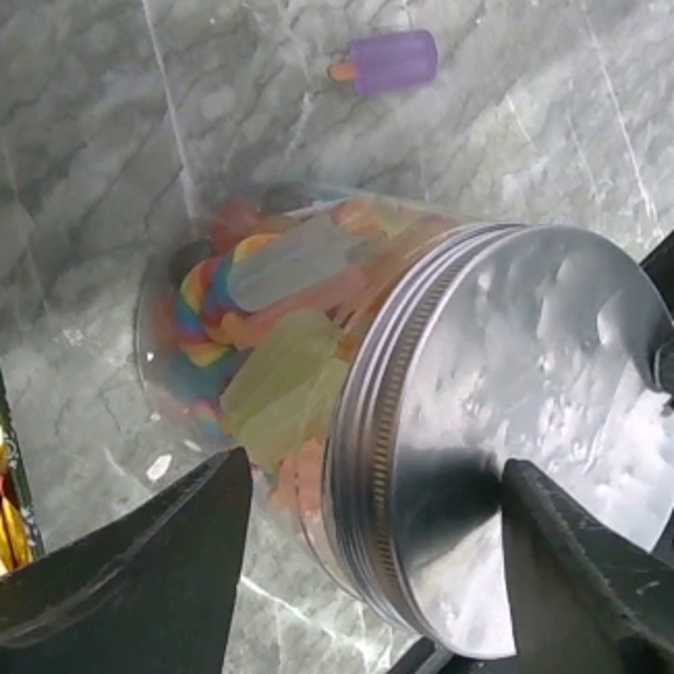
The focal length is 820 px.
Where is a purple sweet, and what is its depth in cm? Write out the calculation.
Location: (390, 61)
Edge pixels: (379, 37), (389, 89)
Span in pixels = sqrt((389 - 379)^2 + (89 - 37)^2) = 53 px
True span ≈ 1.4 cm
Distance = focal length * true span / span in pixels = 820 * 1.4 / 53 = 21.7 cm
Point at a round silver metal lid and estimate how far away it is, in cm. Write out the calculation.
Location: (515, 341)
Edge pixels: (414, 626), (612, 245)
Span in pixels = sqrt((612 - 414)^2 + (626 - 245)^2) = 429 px
True span ≈ 8.1 cm
Distance = focal length * true span / span in pixels = 820 * 8.1 / 429 = 15.5 cm
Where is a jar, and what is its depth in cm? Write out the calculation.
Location: (386, 349)
Edge pixels: (292, 522), (571, 229)
Span in pixels = sqrt((571 - 292)^2 + (522 - 229)^2) = 405 px
True span ≈ 7.6 cm
Distance = focal length * true span / span in pixels = 820 * 7.6 / 405 = 15.4 cm
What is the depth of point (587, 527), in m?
0.106
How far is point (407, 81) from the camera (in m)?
0.236
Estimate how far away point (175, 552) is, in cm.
10.4
